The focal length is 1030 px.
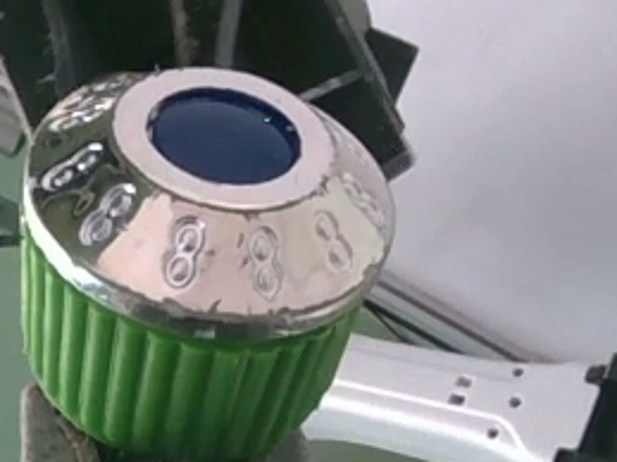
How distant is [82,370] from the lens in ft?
0.322

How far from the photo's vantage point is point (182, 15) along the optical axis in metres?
0.210

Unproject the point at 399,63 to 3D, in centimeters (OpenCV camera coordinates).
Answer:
(2.4, -4.5, 28.7)

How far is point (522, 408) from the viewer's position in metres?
0.498

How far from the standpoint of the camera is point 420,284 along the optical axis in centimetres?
88.0

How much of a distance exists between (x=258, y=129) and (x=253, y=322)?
2.2 centimetres

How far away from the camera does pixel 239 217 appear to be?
0.315ft

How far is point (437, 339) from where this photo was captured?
34.40 inches

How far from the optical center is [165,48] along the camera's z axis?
238mm

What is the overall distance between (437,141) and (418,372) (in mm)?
298

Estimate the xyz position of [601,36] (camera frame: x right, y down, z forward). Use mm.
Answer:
(190, -126, 710)

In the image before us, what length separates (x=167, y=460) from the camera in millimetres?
105

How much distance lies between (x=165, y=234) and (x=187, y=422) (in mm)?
19

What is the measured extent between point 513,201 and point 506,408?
1.079 ft

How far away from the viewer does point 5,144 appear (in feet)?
2.805

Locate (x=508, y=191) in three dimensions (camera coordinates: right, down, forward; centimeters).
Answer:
(14.8, -2.8, 80.1)
